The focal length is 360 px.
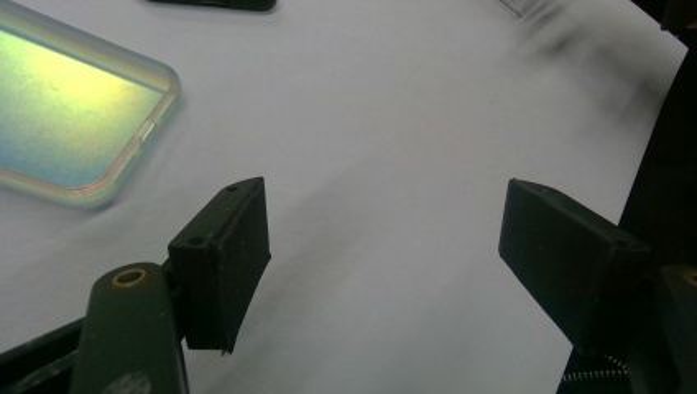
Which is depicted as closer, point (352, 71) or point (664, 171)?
point (352, 71)

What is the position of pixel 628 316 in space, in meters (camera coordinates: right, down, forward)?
(0.056, 0.024, 0.070)

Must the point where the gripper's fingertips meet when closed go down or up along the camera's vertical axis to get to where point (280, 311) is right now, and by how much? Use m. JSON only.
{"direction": "down", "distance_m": 0.042}

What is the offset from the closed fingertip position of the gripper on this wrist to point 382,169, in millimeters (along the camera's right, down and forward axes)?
(8, -16, 74)

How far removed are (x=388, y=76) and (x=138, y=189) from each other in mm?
154

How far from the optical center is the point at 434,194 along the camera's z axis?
0.625 ft

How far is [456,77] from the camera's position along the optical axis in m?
0.246

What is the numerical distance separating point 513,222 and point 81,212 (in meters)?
0.147

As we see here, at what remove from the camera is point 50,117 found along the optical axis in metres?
0.141

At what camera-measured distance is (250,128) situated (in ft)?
0.559

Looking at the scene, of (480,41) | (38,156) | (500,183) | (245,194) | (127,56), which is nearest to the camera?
(245,194)

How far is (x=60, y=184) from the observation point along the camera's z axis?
5.17 inches

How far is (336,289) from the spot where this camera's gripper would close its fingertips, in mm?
54

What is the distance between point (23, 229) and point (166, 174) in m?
0.049

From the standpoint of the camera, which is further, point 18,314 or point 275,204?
point 275,204

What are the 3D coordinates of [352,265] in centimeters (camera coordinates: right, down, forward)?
(0.2, 3.0, 15.6)

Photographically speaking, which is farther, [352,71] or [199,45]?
[352,71]

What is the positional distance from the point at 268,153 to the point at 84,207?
2.94 inches

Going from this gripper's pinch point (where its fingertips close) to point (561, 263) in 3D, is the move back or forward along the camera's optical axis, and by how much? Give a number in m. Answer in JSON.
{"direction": "back", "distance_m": 0.031}

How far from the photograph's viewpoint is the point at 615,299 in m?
0.070

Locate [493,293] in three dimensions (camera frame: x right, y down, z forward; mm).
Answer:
(71, 47, 174)

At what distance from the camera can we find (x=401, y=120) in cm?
20.8

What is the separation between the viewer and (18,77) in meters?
0.144

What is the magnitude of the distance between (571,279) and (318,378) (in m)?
0.094

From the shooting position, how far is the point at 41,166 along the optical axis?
0.433 ft

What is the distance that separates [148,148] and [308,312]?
9.5 cm

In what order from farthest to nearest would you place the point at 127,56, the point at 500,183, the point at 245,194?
the point at 500,183
the point at 127,56
the point at 245,194
